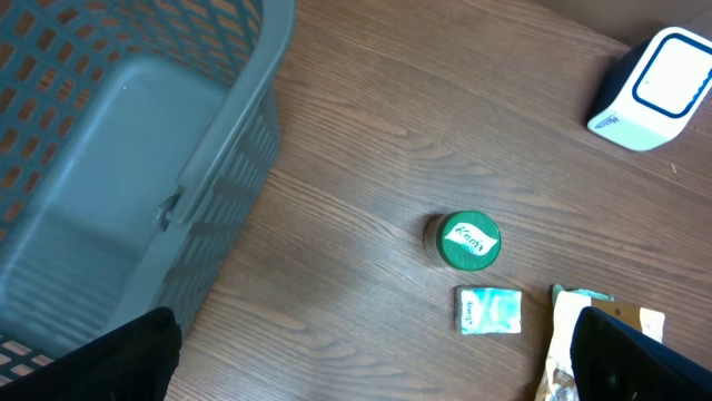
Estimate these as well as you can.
If this photo were flipped top-to-bottom, on which side of centre would the grey basket seen at (139, 129) be: right or left? left
With 12 o'clock as straight ahead, which is closer to the direction of the small teal packet seen at (487, 306) for a viewer in front of the camera looking back at it: 3 o'clock or 9 o'clock? 9 o'clock
If you crop this photo from the top edge downward, is the green-capped bottle seen at (461, 238) the last of the two to be cut away, compared with the small teal packet seen at (487, 306)? no
